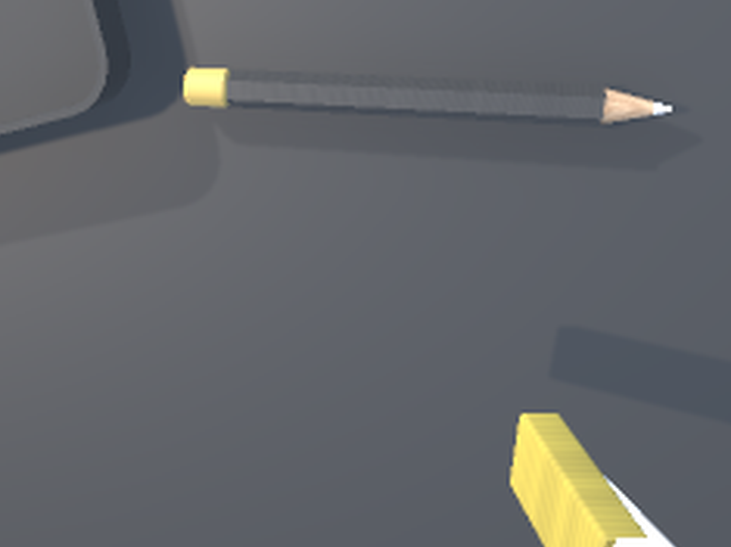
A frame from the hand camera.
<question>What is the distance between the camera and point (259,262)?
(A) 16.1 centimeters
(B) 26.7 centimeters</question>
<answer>(B) 26.7 centimeters</answer>
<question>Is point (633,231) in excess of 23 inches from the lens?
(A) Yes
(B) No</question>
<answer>(B) No</answer>
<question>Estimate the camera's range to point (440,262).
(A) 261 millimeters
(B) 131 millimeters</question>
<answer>(A) 261 millimeters</answer>
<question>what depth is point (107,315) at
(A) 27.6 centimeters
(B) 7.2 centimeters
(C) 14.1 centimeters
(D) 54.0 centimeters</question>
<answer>(A) 27.6 centimeters</answer>
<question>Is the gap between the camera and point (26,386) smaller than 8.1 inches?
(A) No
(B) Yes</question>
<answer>(A) No</answer>
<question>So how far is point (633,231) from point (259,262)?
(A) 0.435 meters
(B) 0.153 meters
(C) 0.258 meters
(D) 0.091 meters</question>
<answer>(D) 0.091 meters</answer>
